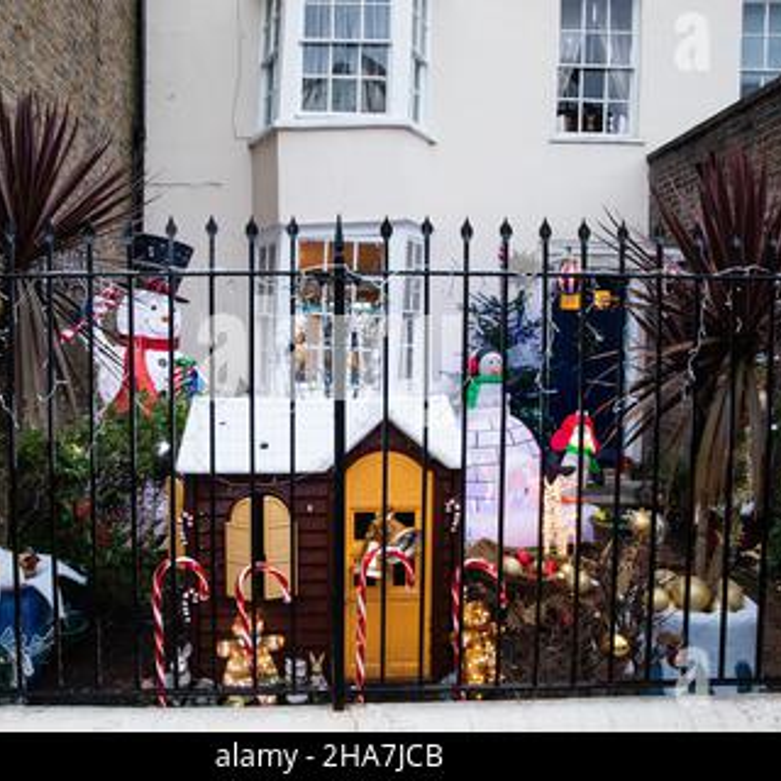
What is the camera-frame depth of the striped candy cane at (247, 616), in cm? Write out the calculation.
Opposite edges: (253, 561), (254, 655)
Physical size across the line of sight ≈ 39.6 cm
Size in the image = sqrt((254 - 253)^2 + (655 - 561)^2) = 94 px
Focal length ≈ 870 px
Depth = focal length * physical size / size in the image = 870 * 39.6 / 94 = 366.5 cm
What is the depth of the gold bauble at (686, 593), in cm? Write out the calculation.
Opposite edges: (667, 593), (713, 593)
Physical size across the line of sight ≈ 19.1 cm
Size in the image = 713 - 667 = 46 px
Depth = focal length * physical size / size in the image = 870 * 19.1 / 46 = 361.2 cm
